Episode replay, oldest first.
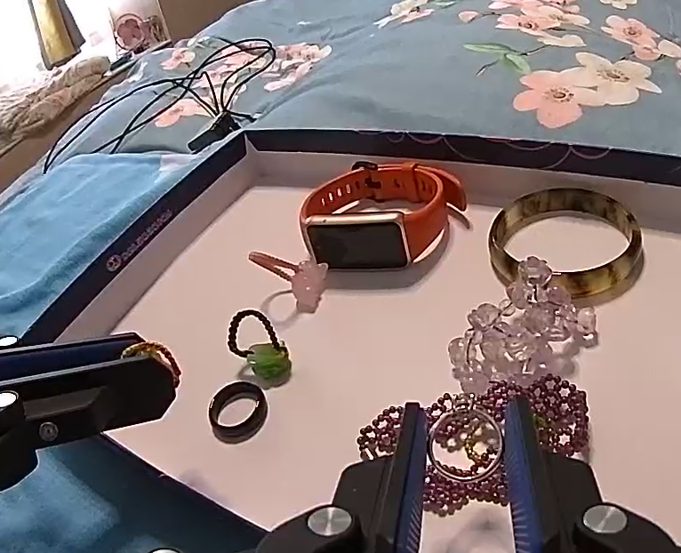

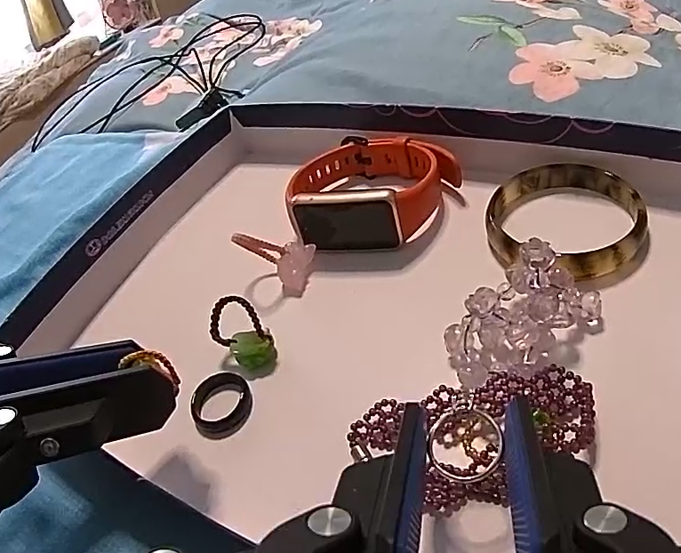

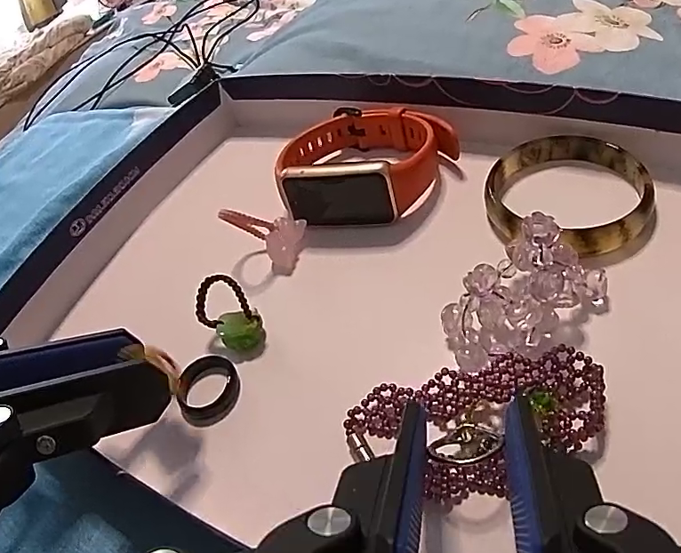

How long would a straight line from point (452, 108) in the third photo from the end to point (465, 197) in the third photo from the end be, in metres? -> Approximately 0.25 m.
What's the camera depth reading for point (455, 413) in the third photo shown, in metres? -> Approximately 0.14 m.
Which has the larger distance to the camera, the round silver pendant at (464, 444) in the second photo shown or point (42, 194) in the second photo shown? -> Point (42, 194) in the second photo shown.
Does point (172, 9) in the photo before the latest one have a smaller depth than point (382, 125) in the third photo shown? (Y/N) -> N.
